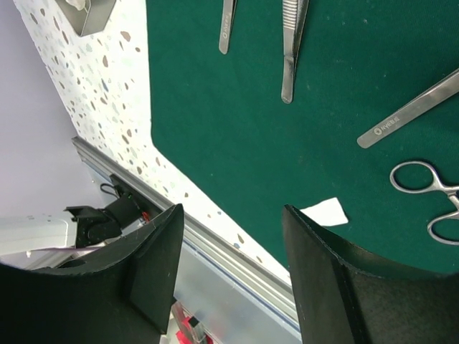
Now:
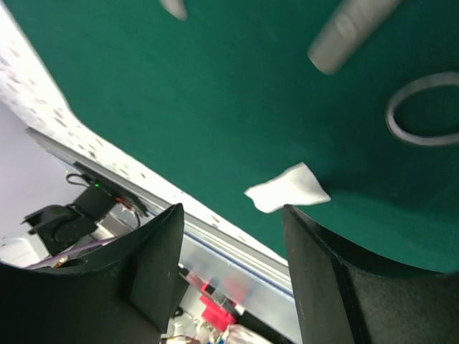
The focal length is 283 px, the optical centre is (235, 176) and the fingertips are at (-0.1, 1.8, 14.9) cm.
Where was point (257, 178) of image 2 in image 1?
[300, 205]
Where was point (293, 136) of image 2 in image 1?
[335, 180]
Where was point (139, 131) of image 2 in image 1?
[211, 160]
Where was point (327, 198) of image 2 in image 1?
[345, 221]
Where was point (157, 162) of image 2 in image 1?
[212, 185]
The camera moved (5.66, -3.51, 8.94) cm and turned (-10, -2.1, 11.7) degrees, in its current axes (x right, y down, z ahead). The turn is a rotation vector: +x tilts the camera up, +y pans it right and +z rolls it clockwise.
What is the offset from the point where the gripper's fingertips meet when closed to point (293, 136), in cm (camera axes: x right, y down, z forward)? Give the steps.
Match in image 1: (335, 180)
Lens distortion: small
Without the rotation = (335, 180) rotated by (10, 2.1, -11.7) degrees = (342, 108)
Shift in x = 342 - 293 = 49 px
Pixels from centre = 342 - 235 = 107 px
Depth = (focal length × move right - pixels from centre × move ahead) / shift = (283 × 5.66 - 107 × 8.94) / 49 = (1601.78 - 956.58) / 49 = 645.2 / 49 = 13.2 cm
Right of the camera = (x - centre x) × depth / focal length = (293 - 235) × 13.2 / 283 = 2.7 cm
Down from the camera = (y - centre y) × depth / focal length = (136 - 176) × 13.2 / 283 = -1.9 cm
Offset = (right, down, depth) - fingertips = (2.7, -1.9, 13.2) - (-0.1, 1.8, 14.9) = (2.8, -3.7, -1.7) cm
Is that point where the fingertips would close? no
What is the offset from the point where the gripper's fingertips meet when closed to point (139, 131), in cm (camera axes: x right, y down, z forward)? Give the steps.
Match in image 1: (211, 160)
Lens distortion: small
Without the rotation = (211, 160) rotated by (10, 2.1, -11.7) degrees = (213, 114)
Shift in x = 213 - 139 = 74 px
Pixels from centre = 213 - 235 = -22 px
Depth = (focal length × move right - pixels from centre × move ahead) / shift = (283 × 5.66 - (-22) × 8.94) / 74 = (1601.78 - (-196.68)) / 74 = 1798.46 / 74 = 24.3 cm
Right of the camera = (x - centre x) × depth / focal length = (139 - 235) × 24.3 / 283 = -8.2 cm
Down from the camera = (y - centre y) × depth / focal length = (131 - 176) × 24.3 / 283 = -3.9 cm
Offset = (right, down, depth) - fingertips = (-8.2, -3.9, 24.3) - (-0.1, 1.8, 14.9) = (-8.1, -5.7, 9.4) cm
Is that point where the fingertips would close? no
